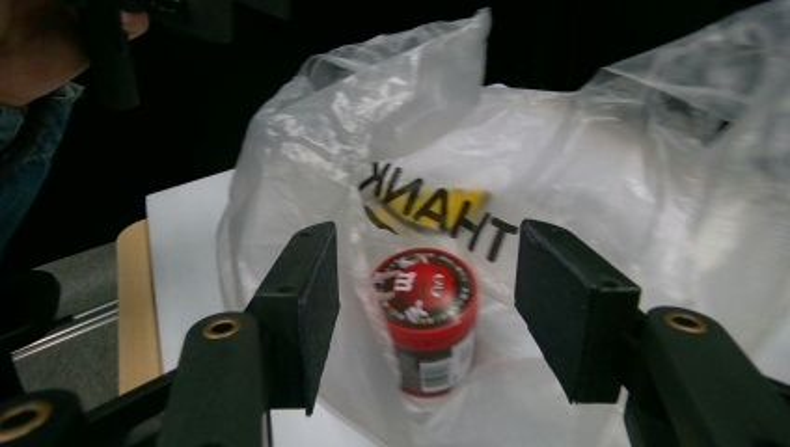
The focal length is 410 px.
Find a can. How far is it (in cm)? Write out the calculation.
Location: (423, 278)
Opposite edges: (415, 247), (452, 384)
Apparent span = √((452 − 415)² + (384 − 247)²) = 142 px
Real span ≈ 8.6 cm
Depth = focal length × real span ÷ apparent span = 410 × 8.6 ÷ 142 = 24.8 cm
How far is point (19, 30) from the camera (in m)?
0.224
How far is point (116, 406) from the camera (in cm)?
6.5
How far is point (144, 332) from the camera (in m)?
0.330
